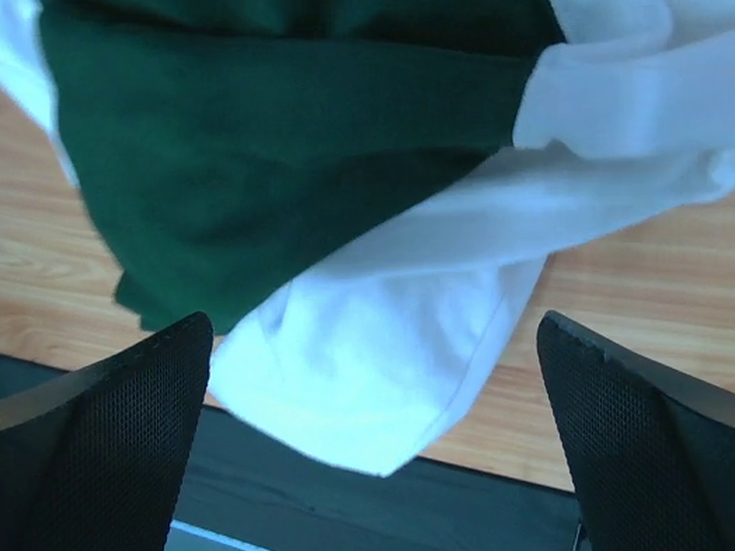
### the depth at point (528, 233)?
16.3 centimeters.

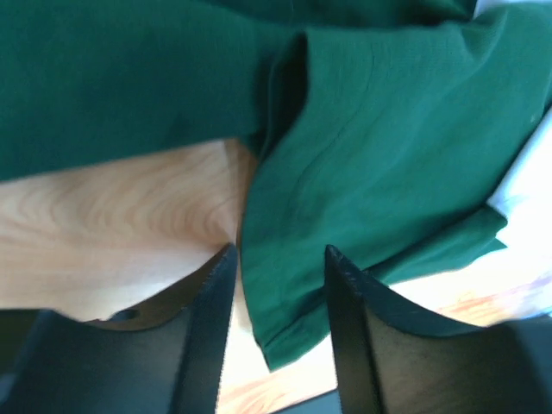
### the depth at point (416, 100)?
12.8 centimeters.

